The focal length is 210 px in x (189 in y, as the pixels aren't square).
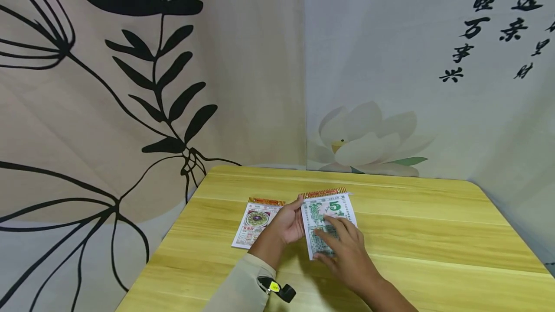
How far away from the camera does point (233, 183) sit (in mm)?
781

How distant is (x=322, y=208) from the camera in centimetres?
51.4

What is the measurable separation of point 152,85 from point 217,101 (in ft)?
0.598

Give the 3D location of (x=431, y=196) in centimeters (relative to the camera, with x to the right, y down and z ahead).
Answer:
(49.6, 14.7, 68.5)

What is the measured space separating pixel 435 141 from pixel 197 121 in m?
0.769

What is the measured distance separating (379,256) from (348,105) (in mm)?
464

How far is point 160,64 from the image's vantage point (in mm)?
533

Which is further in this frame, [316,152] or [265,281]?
[316,152]

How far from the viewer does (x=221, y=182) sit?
2.587 ft

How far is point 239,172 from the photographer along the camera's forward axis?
830mm

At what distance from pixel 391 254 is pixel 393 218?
13.0cm

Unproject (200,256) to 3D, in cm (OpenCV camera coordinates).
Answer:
(-21.9, 29.9, 55.9)

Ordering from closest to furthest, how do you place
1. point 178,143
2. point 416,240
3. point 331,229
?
point 331,229 → point 416,240 → point 178,143

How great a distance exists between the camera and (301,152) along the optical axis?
2.519 feet

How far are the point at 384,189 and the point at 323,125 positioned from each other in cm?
34.0

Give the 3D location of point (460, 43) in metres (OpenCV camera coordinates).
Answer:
(0.405, -0.283, 0.470)

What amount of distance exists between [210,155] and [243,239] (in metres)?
0.397

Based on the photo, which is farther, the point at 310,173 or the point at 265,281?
the point at 310,173

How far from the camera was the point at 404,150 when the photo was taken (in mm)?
699

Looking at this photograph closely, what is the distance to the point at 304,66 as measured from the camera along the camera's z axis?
1.789ft

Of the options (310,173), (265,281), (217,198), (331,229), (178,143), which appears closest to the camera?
(265,281)

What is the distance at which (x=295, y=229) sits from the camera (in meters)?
0.493

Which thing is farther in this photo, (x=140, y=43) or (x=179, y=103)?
(x=179, y=103)
